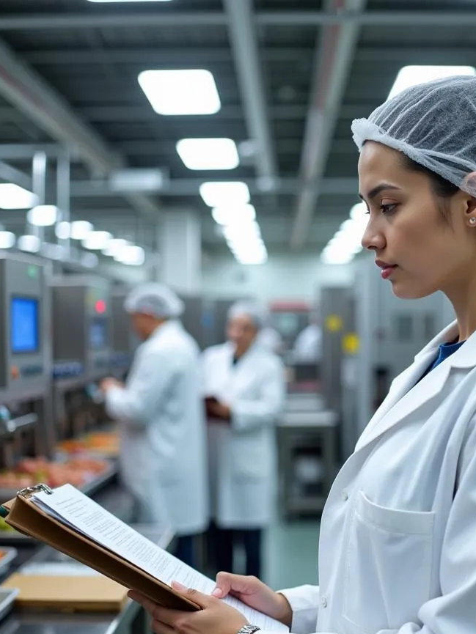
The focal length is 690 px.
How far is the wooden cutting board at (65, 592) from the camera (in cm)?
167.5
